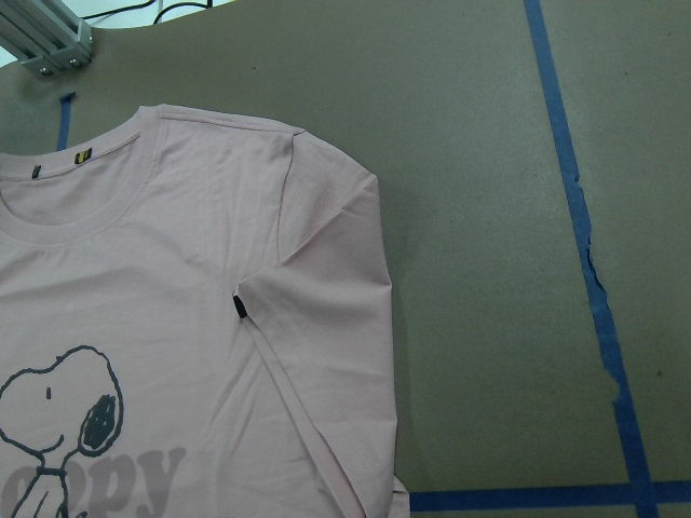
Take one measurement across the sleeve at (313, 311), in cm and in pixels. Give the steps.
Actual span ≈ 24.0 cm
Edge pixels: (300, 134), (328, 489)
Apparent span = √((328 − 300)² + (489 − 134)²) = 356 px
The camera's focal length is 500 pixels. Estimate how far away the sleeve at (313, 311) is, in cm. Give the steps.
Distance from the camera = focal length × actual span / apparent span = 500 × 24.0 / 356 = 33.7 cm
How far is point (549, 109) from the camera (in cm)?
32.7
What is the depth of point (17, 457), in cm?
35.4
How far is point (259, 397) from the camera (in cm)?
31.9
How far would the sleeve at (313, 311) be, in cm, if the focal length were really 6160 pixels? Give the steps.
Distance from the camera = focal length × actual span / apparent span = 6160 × 24.0 / 356 = 415.3 cm
